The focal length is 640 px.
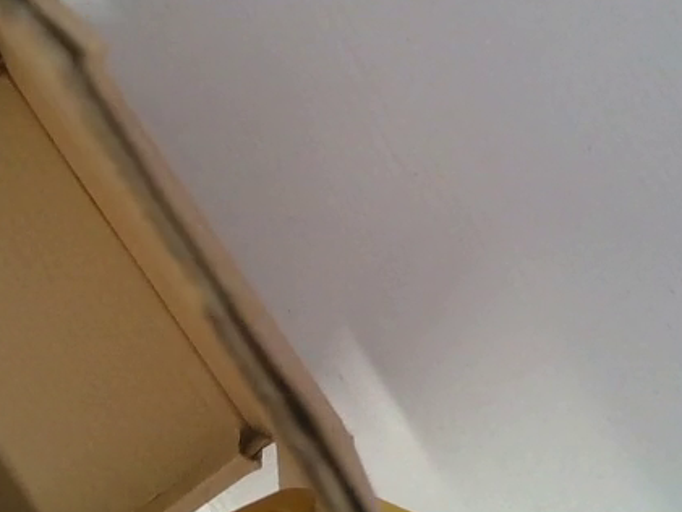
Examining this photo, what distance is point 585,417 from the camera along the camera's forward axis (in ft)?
0.644

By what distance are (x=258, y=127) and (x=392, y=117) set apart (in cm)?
4.2

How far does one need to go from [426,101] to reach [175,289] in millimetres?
97

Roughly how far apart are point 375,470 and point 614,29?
0.505ft

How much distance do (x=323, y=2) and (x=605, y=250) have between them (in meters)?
0.115

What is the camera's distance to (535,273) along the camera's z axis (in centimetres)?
19.7

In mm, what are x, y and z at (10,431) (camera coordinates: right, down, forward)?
(-108, 57, 199)

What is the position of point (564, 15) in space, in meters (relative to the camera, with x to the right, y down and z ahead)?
(0.067, -0.072, 0.195)

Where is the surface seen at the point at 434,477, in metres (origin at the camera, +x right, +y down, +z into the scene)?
(0.030, 0.070, 0.199)

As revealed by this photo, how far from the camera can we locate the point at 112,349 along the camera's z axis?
0.202 meters

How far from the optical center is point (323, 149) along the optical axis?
0.199 m

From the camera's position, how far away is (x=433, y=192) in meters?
0.198

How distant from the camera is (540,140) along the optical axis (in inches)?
7.72

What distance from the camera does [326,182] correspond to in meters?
0.199

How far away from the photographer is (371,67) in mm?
198

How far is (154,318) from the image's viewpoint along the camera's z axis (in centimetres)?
20.2

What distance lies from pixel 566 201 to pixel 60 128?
0.158 meters

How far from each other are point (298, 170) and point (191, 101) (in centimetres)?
4.1
